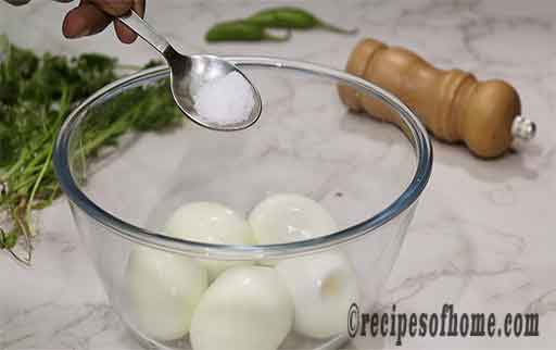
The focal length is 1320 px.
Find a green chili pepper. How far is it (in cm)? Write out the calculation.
Location: (292, 20)
Opposite edges: (248, 17), (357, 30)
Apparent span = √((357 - 248)² + (30 - 17)²) = 110 px
Real span ≈ 8.3 cm
Distance = focal length × real span / apparent span = 1320 × 8.3 / 110 = 99.6 cm
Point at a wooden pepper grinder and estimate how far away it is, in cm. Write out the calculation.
Location: (439, 98)
Opposite edges: (348, 63), (532, 135)
Apparent span = √((532 - 348)² + (135 - 63)²) = 198 px
Real span ≈ 12.3 cm
Distance = focal length × real span / apparent span = 1320 × 12.3 / 198 = 82.0 cm
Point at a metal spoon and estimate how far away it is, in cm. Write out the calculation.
Location: (192, 75)
Opposite edges: (123, 15), (250, 125)
Apparent span = √((250 - 123)² + (125 - 15)²) = 168 px
Real span ≈ 8.9 cm
Distance = focal length × real span / apparent span = 1320 × 8.9 / 168 = 69.9 cm
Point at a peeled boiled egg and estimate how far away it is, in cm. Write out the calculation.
Location: (164, 291)
Opposite edges: (156, 250), (173, 339)
Apparent span = √((173 - 156)² + (339 - 250)²) = 91 px
Real span ≈ 4.4 cm
Distance = focal length × real span / apparent span = 1320 × 4.4 / 91 = 63.8 cm
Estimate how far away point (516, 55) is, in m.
0.96
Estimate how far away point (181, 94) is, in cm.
69.9
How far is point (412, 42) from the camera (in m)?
0.98
